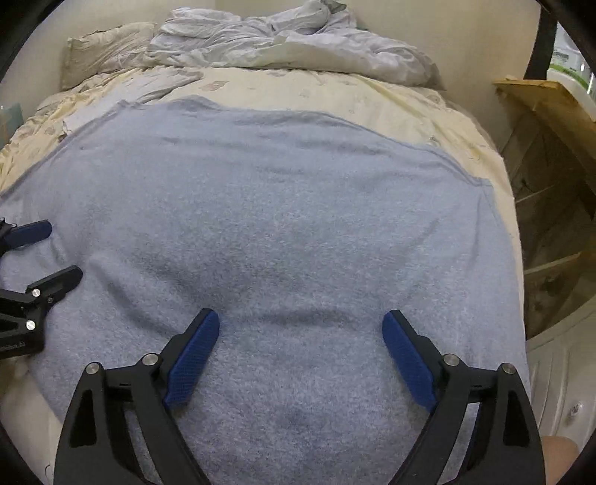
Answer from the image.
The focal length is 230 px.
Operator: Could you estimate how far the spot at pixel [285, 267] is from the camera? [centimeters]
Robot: 12.2 centimetres
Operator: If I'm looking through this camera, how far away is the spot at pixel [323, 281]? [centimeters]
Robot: 12.0 centimetres
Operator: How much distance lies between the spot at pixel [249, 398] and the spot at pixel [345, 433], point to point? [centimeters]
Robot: 4.7 centimetres
